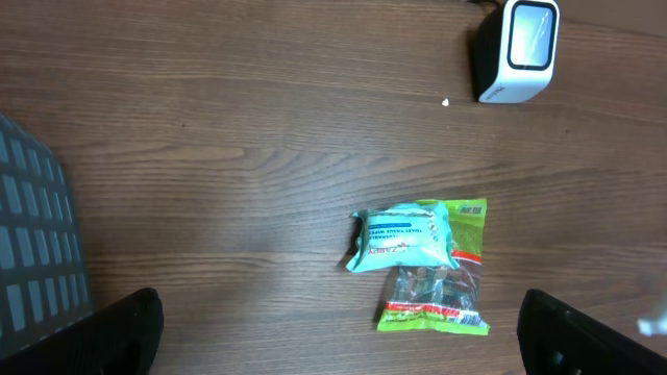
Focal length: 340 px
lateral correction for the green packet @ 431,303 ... right
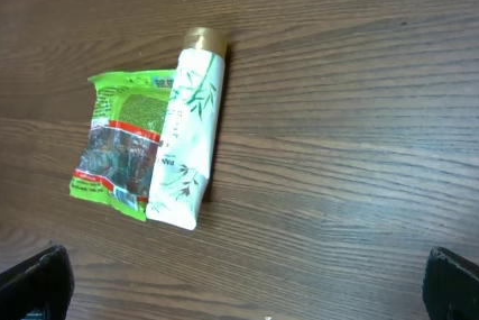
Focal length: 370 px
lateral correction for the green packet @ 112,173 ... left
